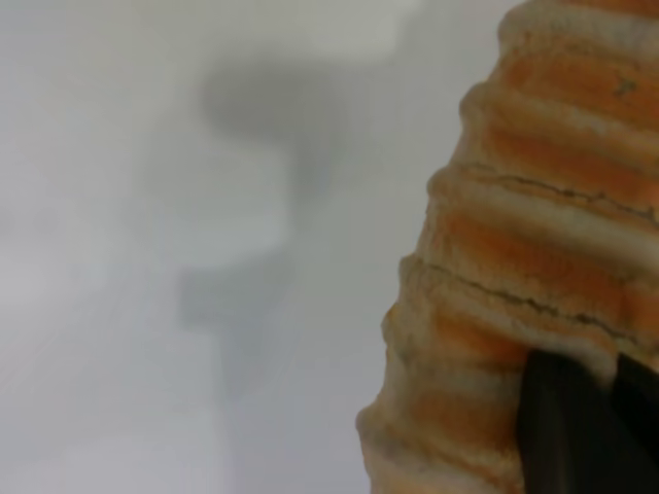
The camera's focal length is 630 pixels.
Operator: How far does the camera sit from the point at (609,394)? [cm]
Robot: around 10.3 centimeters
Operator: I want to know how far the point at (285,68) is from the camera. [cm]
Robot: around 22.1 centimeters
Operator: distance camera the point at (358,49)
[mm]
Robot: around 219 millimeters
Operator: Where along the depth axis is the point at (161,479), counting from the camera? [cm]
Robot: around 24.0 centimeters
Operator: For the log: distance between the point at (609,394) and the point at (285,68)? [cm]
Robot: around 16.0 centimeters
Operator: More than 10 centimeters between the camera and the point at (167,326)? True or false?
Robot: true
